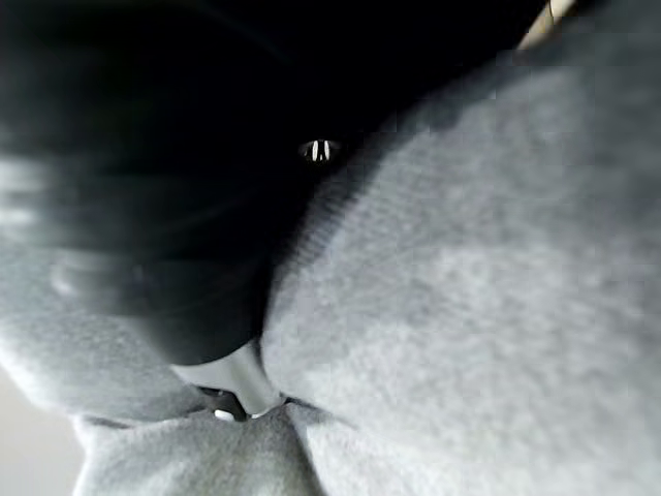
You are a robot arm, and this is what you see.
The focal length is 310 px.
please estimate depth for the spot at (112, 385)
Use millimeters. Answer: Approximately 87 millimeters.
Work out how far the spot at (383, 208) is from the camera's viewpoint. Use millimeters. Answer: The camera is 61 millimeters from the spot at (383, 208).
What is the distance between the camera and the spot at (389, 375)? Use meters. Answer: Around 0.062 meters.
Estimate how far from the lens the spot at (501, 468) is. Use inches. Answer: It's 2.0 inches away.
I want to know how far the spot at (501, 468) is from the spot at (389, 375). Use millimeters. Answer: Just about 22 millimeters.
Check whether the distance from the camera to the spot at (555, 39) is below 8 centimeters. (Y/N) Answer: Y
